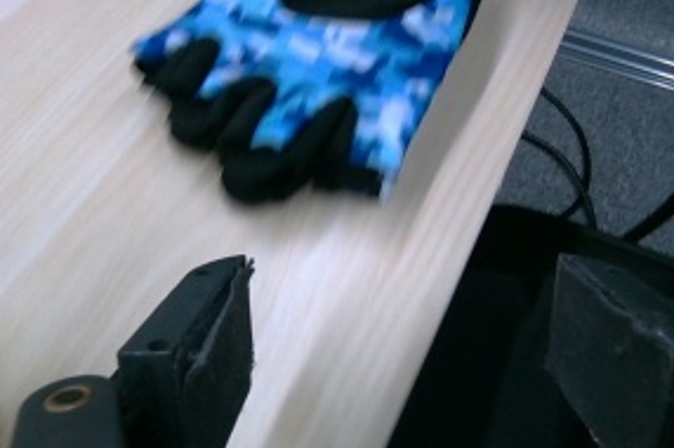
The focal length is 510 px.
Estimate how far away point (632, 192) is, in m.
0.834
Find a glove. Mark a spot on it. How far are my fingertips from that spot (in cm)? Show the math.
Where the fingertips would meet: pixel (406, 286), depth ~ 11.4 cm
Glove: pixel (295, 69), depth ~ 15.0 cm
Ahead = object depth - fingertip depth = 15.0 - 11.4 = 3.6 cm
Right of the fingertips ~ -2.9 cm
Down from the fingertips ~ -6.1 cm
Total distance = sqrt(ahead**2 + right**2 + down**2) = sqrt(3.6**2 + (-2.9)**2 + (-6.1)**2) = 7.7 cm
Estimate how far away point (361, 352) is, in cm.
13.3
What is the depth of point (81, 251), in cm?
14.5
